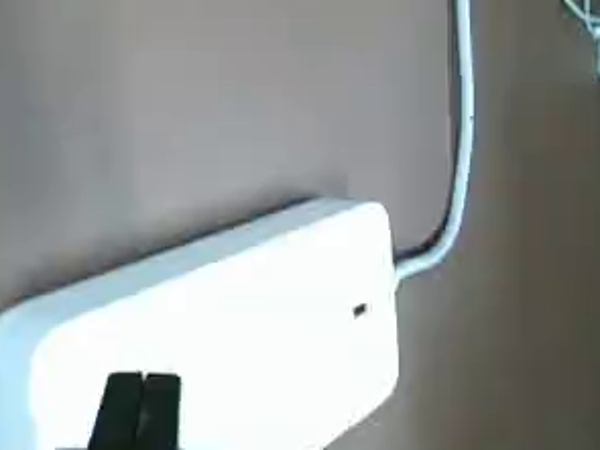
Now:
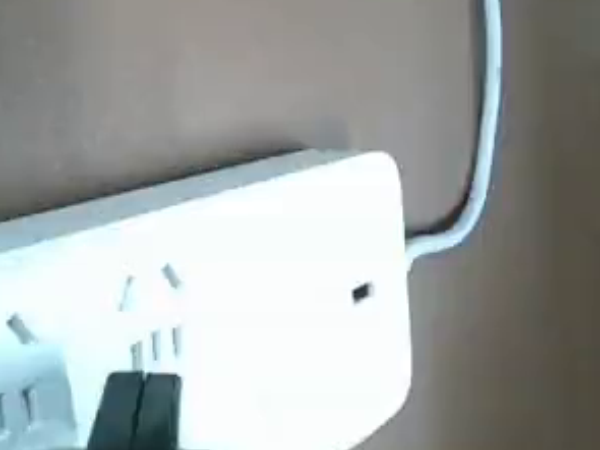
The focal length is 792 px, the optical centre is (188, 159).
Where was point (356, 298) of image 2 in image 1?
[356, 314]
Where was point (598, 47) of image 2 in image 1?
[564, 79]
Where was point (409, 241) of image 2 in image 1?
[396, 266]
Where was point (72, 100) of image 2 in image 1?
[151, 179]
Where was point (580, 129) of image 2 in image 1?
[546, 156]
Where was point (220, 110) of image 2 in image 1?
[252, 175]
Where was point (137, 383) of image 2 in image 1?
on the gripper
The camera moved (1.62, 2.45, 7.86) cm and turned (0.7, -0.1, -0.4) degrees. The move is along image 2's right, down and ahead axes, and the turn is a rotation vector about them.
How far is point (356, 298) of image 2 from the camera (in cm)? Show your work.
Match in image 1: (356, 314)
Lens distortion: small
Corrected for the turn = (356, 314) rotated by (-0.7, 0.1, 0.4) degrees = (357, 325)
Shift in y = 325 - 298 = 27 px
Pixels from centre = 325 - 159 = 166 px
Depth = (focal length * move down - pixels from centre * move ahead) / shift = (792 * 2.45 - 166 * 7.86) / 27 = (1940.4 - 1304.76) / 27 = 635.64 / 27 = 23.5 cm
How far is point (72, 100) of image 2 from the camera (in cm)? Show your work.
Match in image 1: (151, 179)
Lens distortion: small
Corrected for the turn = (151, 179) rotated by (-0.7, 0.1, 0.4) degrees = (152, 188)
Shift in y = 188 - 100 = 88 px
Pixels from centre = 188 - 159 = 29 px
Depth = (focal length * move down - pixels from centre * move ahead) / shift = (792 * 2.45 - 29 * 7.86) / 88 = (1940.4 - 227.94) / 88 = 1712.46 / 88 = 19.5 cm
